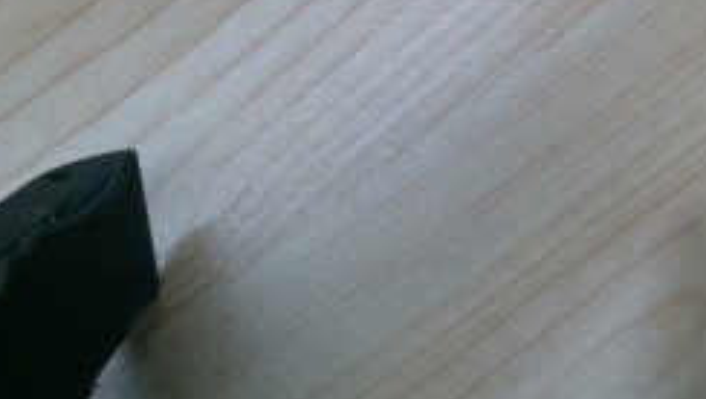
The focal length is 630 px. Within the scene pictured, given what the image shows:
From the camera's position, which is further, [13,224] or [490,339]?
[490,339]

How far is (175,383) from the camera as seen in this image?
95 mm

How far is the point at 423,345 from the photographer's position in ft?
0.305

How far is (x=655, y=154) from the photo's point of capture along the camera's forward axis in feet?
0.326

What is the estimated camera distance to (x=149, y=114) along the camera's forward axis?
0.365ft

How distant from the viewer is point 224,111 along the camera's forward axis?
11.0cm

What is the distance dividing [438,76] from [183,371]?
0.063 meters

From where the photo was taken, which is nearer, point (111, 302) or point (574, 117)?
point (111, 302)

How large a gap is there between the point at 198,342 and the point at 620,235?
67mm

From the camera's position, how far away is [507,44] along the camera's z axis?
110 millimetres

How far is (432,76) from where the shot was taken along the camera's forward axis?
0.357ft

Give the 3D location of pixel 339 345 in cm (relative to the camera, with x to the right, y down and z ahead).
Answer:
(-0.2, 2.2, 9.4)

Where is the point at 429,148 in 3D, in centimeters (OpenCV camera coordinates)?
(1.3, -0.8, 10.4)

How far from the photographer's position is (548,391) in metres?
0.089

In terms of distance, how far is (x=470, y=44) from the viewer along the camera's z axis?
0.362 feet

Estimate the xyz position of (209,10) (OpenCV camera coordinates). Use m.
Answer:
(-0.026, -0.035, 0.118)

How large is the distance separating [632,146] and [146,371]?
0.276 feet

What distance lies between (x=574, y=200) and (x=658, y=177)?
15 millimetres

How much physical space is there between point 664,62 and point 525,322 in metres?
0.053

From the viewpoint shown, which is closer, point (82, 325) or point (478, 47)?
point (82, 325)

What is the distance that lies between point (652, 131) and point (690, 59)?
0.017 m
